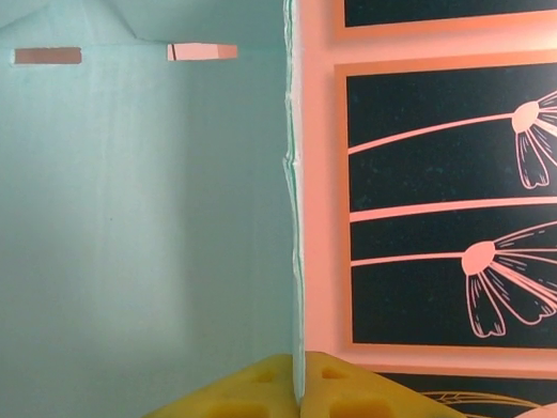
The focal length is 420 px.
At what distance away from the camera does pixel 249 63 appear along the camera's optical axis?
149mm

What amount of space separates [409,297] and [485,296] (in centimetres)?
8.2

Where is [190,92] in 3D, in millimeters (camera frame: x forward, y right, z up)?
(147, -30, 40)

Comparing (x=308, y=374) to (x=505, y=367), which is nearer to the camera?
(x=308, y=374)

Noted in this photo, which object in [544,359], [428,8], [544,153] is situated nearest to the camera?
[428,8]

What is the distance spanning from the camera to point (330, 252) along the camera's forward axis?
46.7 cm

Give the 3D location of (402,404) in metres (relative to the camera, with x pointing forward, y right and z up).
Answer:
(0.068, 0.020, -0.032)

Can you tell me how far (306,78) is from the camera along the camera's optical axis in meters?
0.407

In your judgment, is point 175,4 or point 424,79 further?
point 424,79

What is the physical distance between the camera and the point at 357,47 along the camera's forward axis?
1.287 feet

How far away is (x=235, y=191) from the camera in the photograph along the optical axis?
0.140 meters

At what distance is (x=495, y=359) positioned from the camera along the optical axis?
0.481 m

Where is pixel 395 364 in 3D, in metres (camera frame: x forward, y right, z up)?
(0.505, 0.142, -0.189)

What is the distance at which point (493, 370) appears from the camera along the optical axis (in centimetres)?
48.7

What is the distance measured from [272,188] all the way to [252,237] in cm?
1.7

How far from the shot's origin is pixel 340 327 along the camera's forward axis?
1.635 feet

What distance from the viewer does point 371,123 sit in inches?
16.29

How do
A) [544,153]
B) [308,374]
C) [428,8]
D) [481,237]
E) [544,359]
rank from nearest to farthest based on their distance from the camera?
[308,374], [428,8], [544,153], [481,237], [544,359]

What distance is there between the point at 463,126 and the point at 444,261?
0.473 feet

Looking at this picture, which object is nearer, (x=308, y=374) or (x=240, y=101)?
(x=308, y=374)

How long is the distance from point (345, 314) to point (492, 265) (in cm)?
17.0

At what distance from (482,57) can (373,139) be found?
120 millimetres

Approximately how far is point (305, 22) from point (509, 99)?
202 mm
